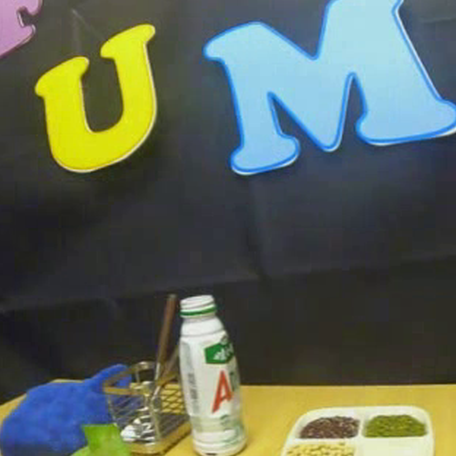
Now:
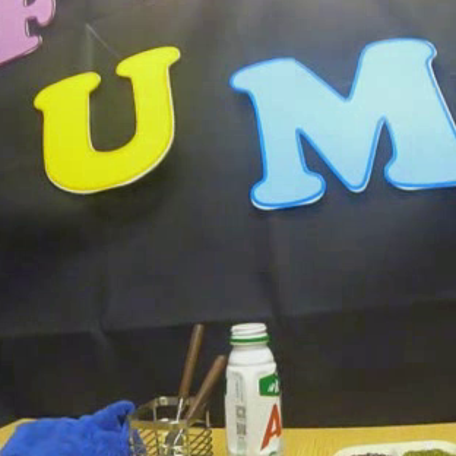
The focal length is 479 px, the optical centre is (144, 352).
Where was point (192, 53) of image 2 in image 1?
[167, 27]
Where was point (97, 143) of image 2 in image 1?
[92, 124]
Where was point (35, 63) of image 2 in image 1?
[32, 51]
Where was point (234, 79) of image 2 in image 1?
[208, 48]
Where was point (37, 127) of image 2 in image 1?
[40, 113]
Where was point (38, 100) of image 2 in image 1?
[38, 86]
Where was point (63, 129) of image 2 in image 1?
[62, 112]
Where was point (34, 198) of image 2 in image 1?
[45, 179]
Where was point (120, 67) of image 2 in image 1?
[104, 49]
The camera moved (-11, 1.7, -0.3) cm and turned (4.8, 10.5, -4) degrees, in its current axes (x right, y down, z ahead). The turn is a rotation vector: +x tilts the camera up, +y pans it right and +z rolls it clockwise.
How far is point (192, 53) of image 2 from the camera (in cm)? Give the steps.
Match in image 1: (167, 27)
Lens distortion: too large to triangulate
Depth ≈ 69.0 cm
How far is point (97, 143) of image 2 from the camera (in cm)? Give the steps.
Match in image 1: (92, 124)
Lens distortion: too large to triangulate
Depth ≈ 78.8 cm
